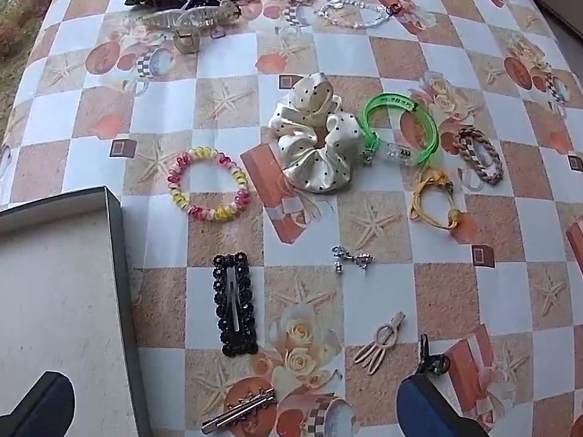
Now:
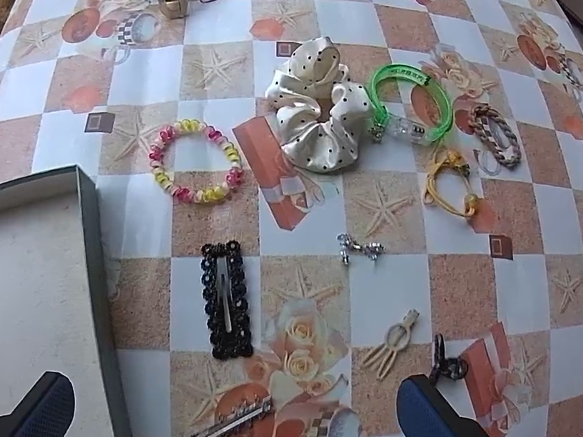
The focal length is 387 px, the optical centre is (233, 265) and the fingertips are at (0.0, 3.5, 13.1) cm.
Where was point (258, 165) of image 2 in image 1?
[262, 187]
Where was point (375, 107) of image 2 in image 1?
[365, 134]
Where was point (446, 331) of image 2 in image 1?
[431, 332]
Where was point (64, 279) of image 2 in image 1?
[91, 287]
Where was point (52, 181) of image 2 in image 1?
[83, 200]
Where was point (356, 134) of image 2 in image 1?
[349, 158]
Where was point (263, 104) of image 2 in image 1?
[267, 133]
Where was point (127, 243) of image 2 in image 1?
[148, 255]
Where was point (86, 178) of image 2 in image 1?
[113, 198]
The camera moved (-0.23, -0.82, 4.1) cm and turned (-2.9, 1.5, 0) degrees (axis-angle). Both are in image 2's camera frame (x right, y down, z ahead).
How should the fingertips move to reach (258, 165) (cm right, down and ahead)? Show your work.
Same point in image 1: (262, 187)
Lens distortion: small
With the camera's turn undone = (262, 187) rotated by (2.9, -1.5, 0) degrees = (252, 167)
Parallax in x = 252 − 258 = -6 px, too small to triangulate
Depth ≈ 28.4 cm
Right of the camera ≈ 1.9 cm
Down from the camera ≈ -7.5 cm
From the fingertips = (right, down, depth) − fingertips = (1.9, -7.5, 28.4) − (0.0, 3.5, 13.1) = (1.9, -11.0, 15.3) cm
Would the fingertips close on that exact spot? no
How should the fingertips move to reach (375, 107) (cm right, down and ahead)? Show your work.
Same point in image 1: (365, 134)
Lens distortion: too large to triangulate
Depth ≈ 26.9 cm
Right of the camera ≈ 11.0 cm
Down from the camera ≈ -12.2 cm
From the fingertips = (right, down, depth) − fingertips = (11.0, -12.2, 26.9) − (0.0, 3.5, 13.1) = (11.0, -15.7, 13.8) cm
Would the fingertips close on that exact spot? no
